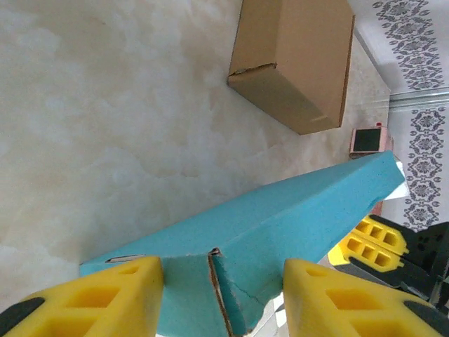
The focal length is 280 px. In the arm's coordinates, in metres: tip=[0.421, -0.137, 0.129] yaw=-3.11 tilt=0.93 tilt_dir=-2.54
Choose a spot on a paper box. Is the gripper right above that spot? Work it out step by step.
Paper box: at (223, 255)
Going straight down, the gripper lands at: (222, 271)
Error right in the picture ≈ -0.006 m
Error up in the picture ≈ 0.008 m
Picture right, in the arm's axes = (cos(yaw), sin(yaw)) = (cos(-3.11), sin(-3.11)) = (-1.000, -0.032)
Picture up, in the arm's axes = (-sin(yaw), cos(yaw)) = (0.032, -1.000)
Move = error right * picture right + error up * picture up = -0.006 * (-1.000, -0.032) + 0.008 * (0.032, -1.000) = (0.006, -0.008) m
Goal = tip + move = (0.421, -0.137) + (0.006, -0.008) = (0.427, -0.145) m
Length of the move = sqrt(0.006^2 + (-0.008)^2) = 0.010 m
Lined up (within 0.02 m)? 0.010 < 0.02, so yes
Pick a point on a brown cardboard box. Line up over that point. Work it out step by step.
Brown cardboard box: at (289, 69)
Going straight down, the gripper lands at: (222, 271)
Error right in the picture ≈ 0.149 m
Error up in the picture ≈ 0.122 m
Picture right, in the arm's axes = (cos(yaw), sin(yaw)) = (cos(-3.11), sin(-3.11)) = (-1.000, -0.032)
Picture up, in the arm's axes = (-sin(yaw), cos(yaw)) = (0.032, -1.000)
Move = error right * picture right + error up * picture up = 0.149 * (-1.000, -0.032) + 0.122 * (0.032, -1.000) = (-0.145, -0.127) m
Goal = tip + move = (0.421, -0.137) + (-0.145, -0.127) = (0.276, -0.264) m
Length of the move = sqrt((-0.145)^2 + (-0.127)^2) = 0.193 m
Lined up before moving (within 0.02 m)? 0.193 >= 0.02, so no
